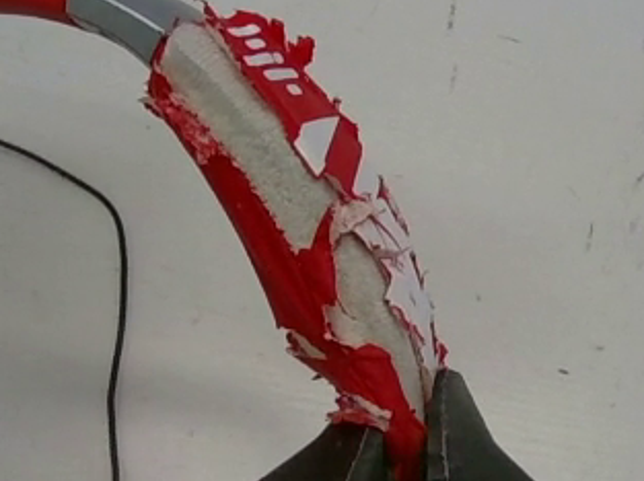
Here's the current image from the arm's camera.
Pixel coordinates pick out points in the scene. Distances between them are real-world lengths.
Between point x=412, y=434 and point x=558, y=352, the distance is 10.5 inches.
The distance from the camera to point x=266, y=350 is 13.9 inches.
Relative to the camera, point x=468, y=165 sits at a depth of 15.3 inches.
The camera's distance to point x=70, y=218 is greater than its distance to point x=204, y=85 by 10.2 inches.
